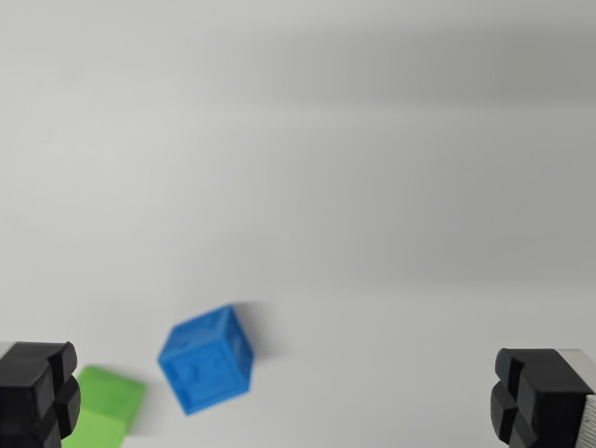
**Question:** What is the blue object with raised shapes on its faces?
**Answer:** A toy block

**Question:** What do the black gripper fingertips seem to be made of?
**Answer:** Black rubber or plastic

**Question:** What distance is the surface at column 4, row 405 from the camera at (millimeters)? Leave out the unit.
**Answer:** 89

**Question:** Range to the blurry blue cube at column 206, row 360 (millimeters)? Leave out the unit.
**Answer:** 397

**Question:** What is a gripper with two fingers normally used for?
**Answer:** It is used for grasping and holding objects so they can be picked up and moved.

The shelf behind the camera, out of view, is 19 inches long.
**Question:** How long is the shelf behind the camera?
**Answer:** The shelf behind the camera is 19 inches long.

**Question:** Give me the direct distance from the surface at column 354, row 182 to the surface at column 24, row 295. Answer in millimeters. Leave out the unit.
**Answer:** 286

